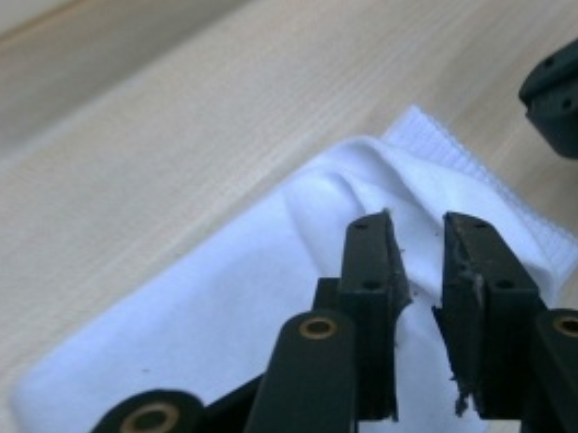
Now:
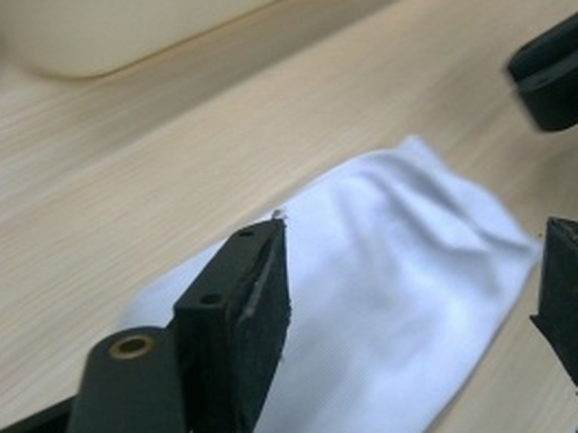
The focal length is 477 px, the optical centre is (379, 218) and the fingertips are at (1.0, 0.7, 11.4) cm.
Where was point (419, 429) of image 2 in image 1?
out of view
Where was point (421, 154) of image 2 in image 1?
[423, 131]
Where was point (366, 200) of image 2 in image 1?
[332, 211]
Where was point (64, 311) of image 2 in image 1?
out of view
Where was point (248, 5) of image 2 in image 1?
out of view
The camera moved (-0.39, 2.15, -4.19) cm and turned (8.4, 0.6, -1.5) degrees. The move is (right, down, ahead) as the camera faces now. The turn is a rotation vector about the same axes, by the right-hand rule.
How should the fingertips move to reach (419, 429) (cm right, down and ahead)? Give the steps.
In image 1: out of view, so can't triangulate
Estimated depth ≈ 14.0 cm
Right of the camera = (x − centre x) × depth / focal length = (419 − 379) × 14.0 / 477 = 1.2 cm
Down from the camera = (y − centre y) × depth / focal length = (429 − 218) × 14.0 / 477 = 6.2 cm
From the fingertips = (right, down, depth) − fingertips = (1.2, 6.2, 14.0) − (1.0, 0.7, 11.4) = (0.2, 5.5, 2.6) cm
Between the fingers? no
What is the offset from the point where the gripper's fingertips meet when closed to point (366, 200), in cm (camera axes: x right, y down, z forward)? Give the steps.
In image 1: (332, 211)
Lens distortion: small
Corrected for the turn = (332, 211) rotated by (-8.4, -0.6, 1.5) degrees = (326, 280)
Shift in y = 280 − 200 = 80 px
Pixels from centre = 280 − 218 = 62 px
Depth = (focal length × move down − pixels from centre × move ahead) / shift = (477 × 2.15 − 62 × (-4.19)) / 80 = (1025.55 − (-259.78)) / 80 = 1285.33 / 80 = 16.1 cm
Right of the camera = (x − centre x) × depth / focal length = (366 − 379) × 16.1 / 477 = -0.4 cm
Down from the camera = (y − centre y) × depth / focal length = (200 − 218) × 16.1 / 477 = -0.6 cm
From the fingertips = (right, down, depth) − fingertips = (-0.4, -0.6, 16.1) − (1.0, 0.7, 11.4) = (-1.4, -1.3, 4.7) cm
Between the fingers? no
